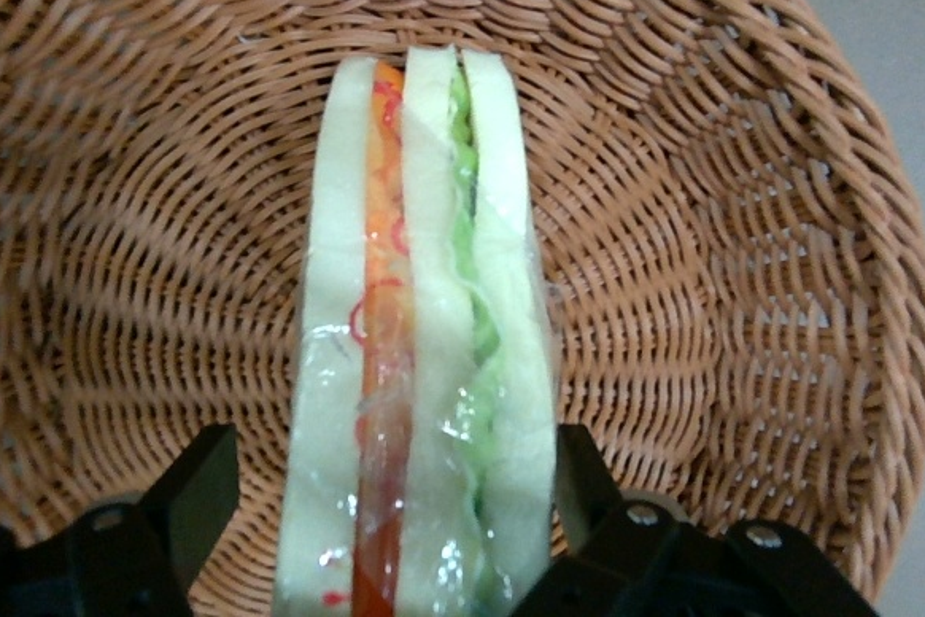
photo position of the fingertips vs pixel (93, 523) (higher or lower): higher
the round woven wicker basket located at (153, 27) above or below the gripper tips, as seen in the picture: above
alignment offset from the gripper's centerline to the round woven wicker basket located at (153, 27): left by 7.1 centimetres; up by 10.9 centimetres
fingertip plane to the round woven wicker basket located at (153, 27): 2.2 centimetres
